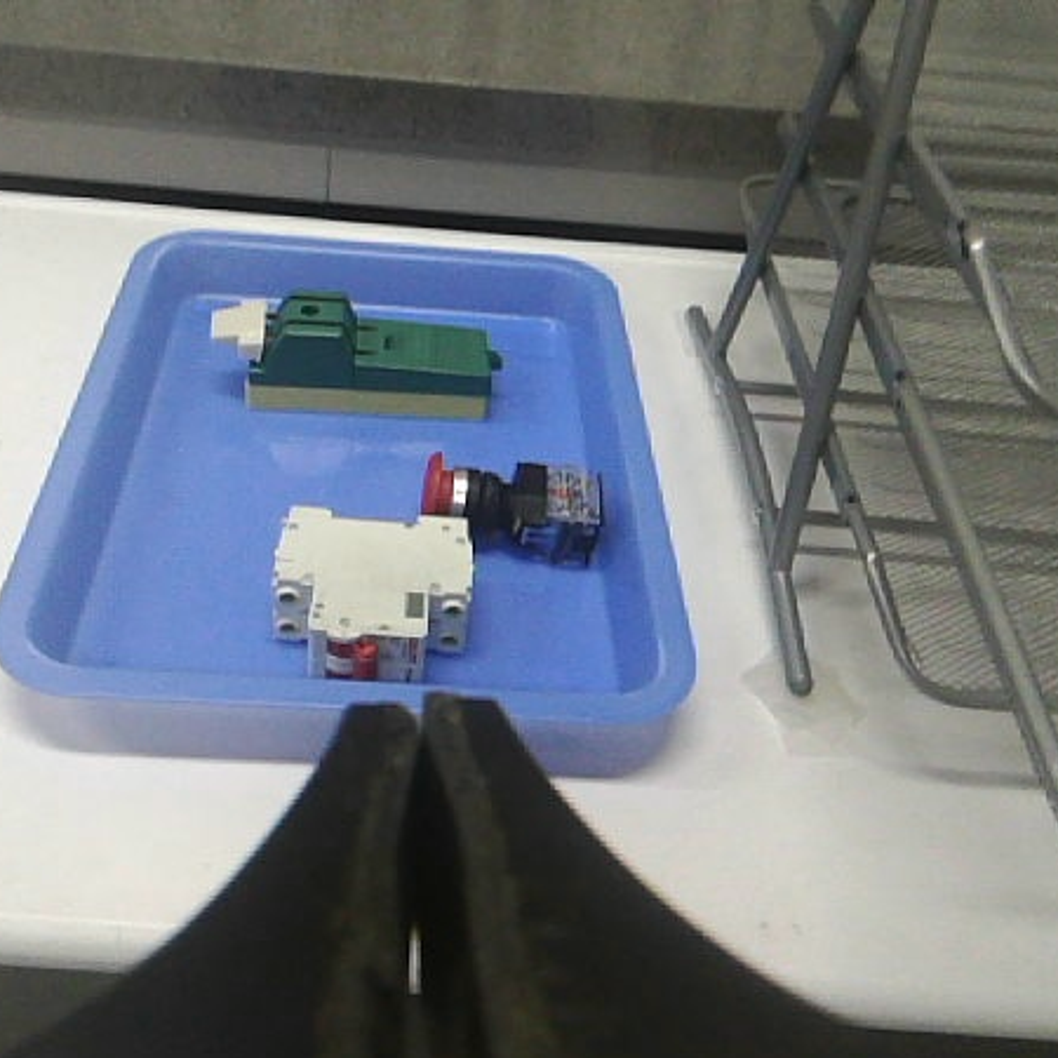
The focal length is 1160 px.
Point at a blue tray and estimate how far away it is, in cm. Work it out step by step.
Location: (130, 612)
Edge pixels: (44, 483), (664, 520)
Apparent size = sqrt((664 - 44)^2 + (520 - 483)^2) = 621 px
Real size ≈ 25.3 cm
Distance = focal length * real size / apparent size = 1160 * 25.3 / 621 = 47.3 cm
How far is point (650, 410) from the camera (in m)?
0.585
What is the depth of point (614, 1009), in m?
0.061
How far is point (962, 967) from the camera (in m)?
0.379
